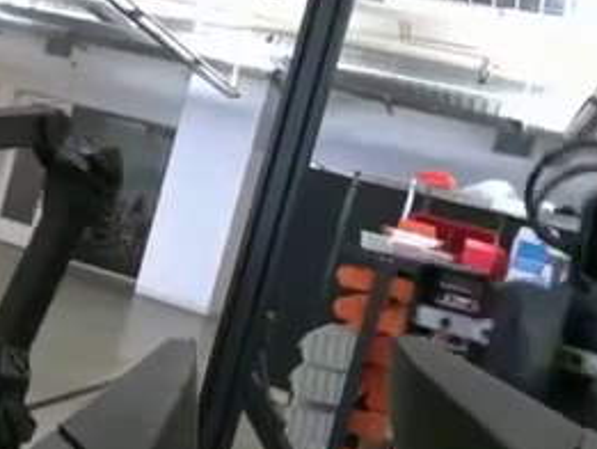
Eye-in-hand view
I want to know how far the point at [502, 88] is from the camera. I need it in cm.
Roughly 472.4 cm.
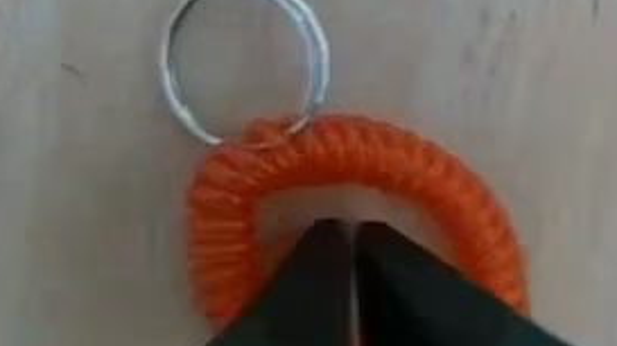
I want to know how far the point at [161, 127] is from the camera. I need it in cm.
Roughly 9.9 cm.
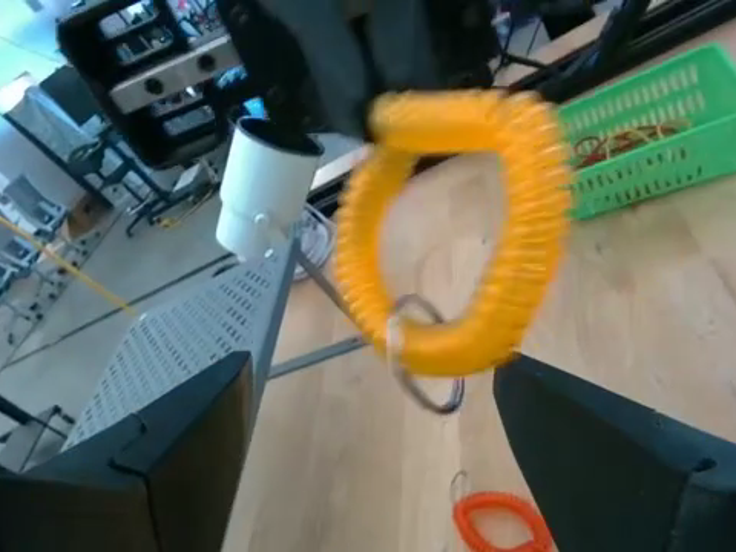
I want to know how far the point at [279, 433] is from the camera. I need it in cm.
Roughly 47.3 cm.
